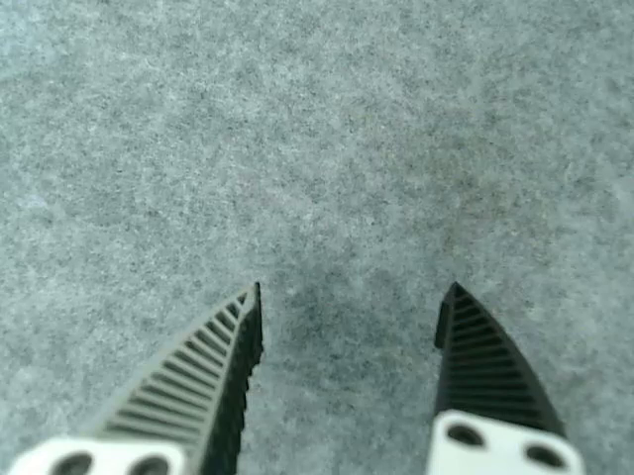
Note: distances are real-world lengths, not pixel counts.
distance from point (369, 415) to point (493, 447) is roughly 8.5cm
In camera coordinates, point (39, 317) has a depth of 14.7cm.
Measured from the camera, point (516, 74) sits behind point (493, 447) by 10.5cm.
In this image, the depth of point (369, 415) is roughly 15.2cm.
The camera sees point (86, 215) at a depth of 15.3cm.
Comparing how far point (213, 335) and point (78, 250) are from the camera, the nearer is point (213, 335).
